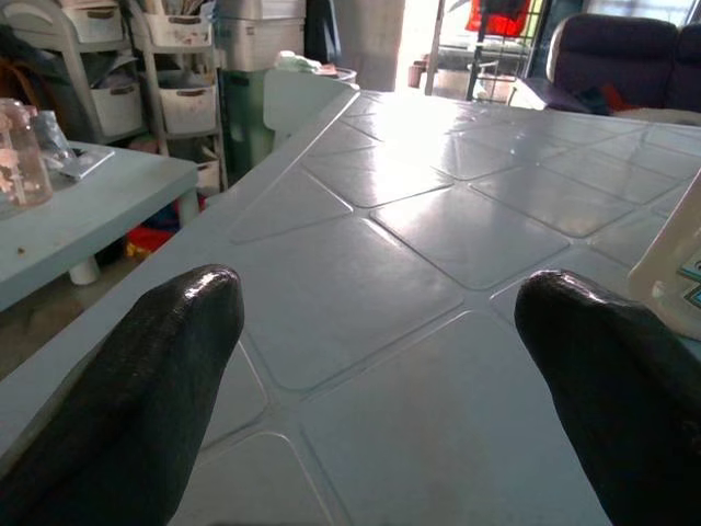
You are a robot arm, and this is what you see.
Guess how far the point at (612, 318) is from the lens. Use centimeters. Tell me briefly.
7.2 centimetres from the camera.

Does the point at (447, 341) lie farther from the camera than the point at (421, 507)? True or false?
True.

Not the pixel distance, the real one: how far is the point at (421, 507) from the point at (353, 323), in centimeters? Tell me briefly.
roughly 8.3 centimetres

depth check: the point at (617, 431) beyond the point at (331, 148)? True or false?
False.

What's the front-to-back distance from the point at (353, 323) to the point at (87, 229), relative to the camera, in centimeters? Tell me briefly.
Estimated 58.1 centimetres.

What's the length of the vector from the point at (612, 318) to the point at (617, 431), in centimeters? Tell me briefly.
Roughly 1.7 centimetres in a straight line.

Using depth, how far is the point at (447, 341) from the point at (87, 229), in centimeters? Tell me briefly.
Looks like 77.9 centimetres.

